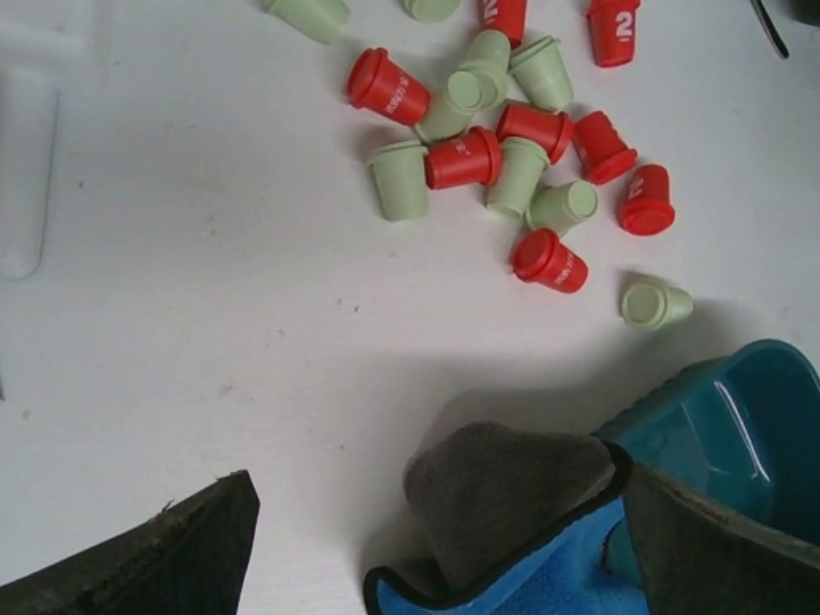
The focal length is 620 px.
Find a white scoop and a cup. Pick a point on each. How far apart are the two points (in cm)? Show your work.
White scoop: pixel (43, 46), depth ≈ 29.1 cm
Cup: pixel (398, 166), depth ≈ 36.0 cm
Gap across the image ≈ 17.1 cm
Depth gap = 36.0 − 29.1 = 6.9 cm
Straight-line distance = √(gap across the image² + depth gap²) = √(17.1² + 6.9²) = 18.4 cm
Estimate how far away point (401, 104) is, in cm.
36.8
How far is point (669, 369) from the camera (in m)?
0.46
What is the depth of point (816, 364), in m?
0.51
